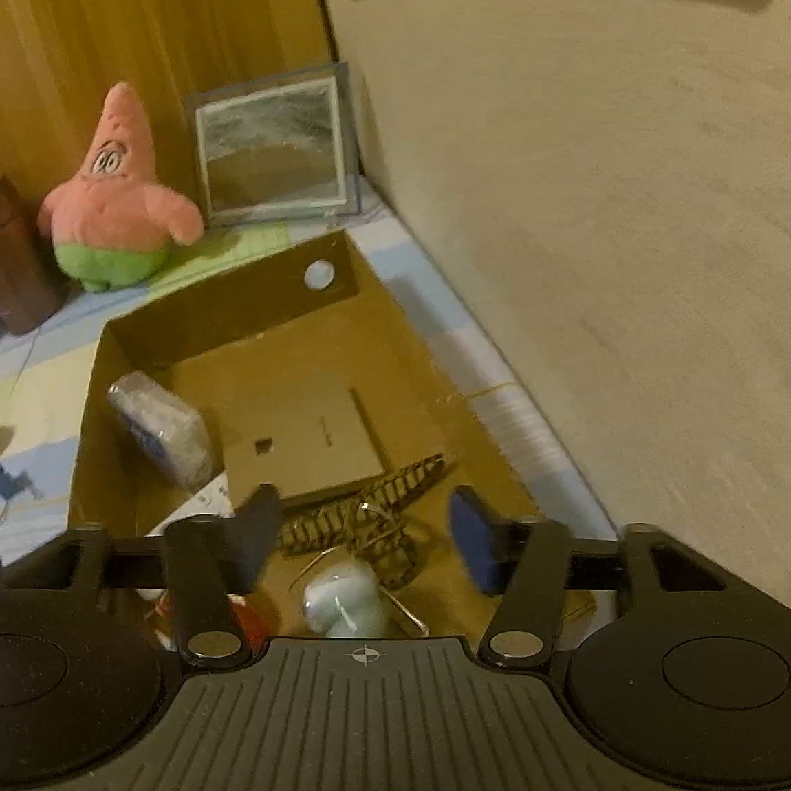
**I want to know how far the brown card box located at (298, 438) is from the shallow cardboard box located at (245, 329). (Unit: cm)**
roughly 15.3 centimetres

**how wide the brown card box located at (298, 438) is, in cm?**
roughly 8.8 centimetres

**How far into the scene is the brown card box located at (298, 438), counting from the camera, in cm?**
roughly 30.9 centimetres

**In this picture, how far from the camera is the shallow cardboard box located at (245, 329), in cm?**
roughly 42.7 centimetres

